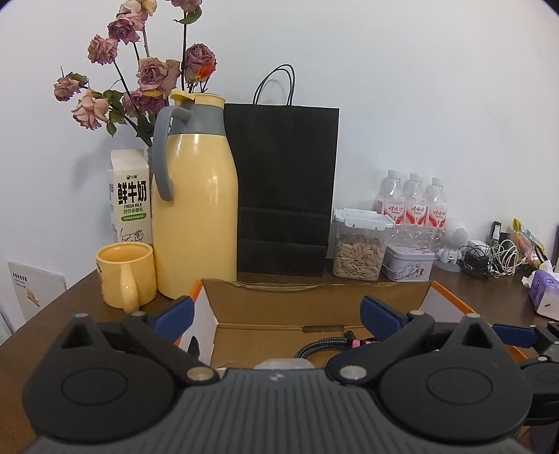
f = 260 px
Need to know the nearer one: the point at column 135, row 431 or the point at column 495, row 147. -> The point at column 135, row 431
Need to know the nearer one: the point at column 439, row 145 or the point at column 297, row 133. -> The point at column 297, row 133
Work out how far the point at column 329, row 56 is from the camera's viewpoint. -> About 508 millimetres
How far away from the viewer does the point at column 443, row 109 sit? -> About 529 millimetres
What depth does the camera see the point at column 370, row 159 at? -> About 573 millimetres
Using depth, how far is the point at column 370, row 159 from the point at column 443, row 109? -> About 270 millimetres
